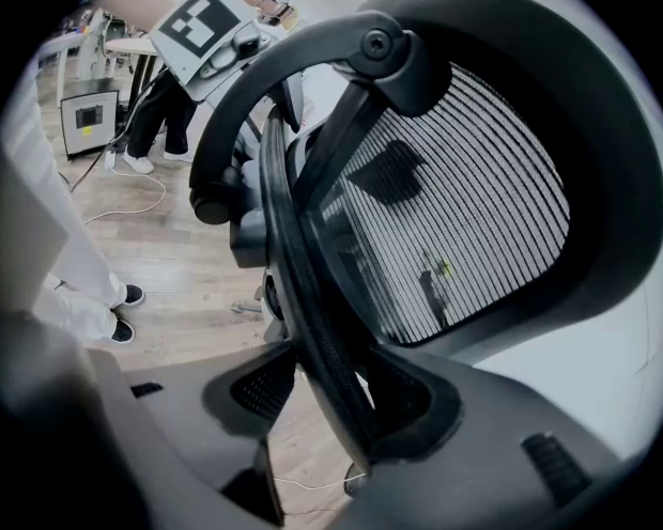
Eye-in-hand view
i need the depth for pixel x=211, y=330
64.5 cm.
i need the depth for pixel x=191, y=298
63.7 cm.
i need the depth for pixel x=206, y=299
68.8 cm.
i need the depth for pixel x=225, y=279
79.7 cm.
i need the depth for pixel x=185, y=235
71.1 cm.
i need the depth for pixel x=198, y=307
64.4 cm.
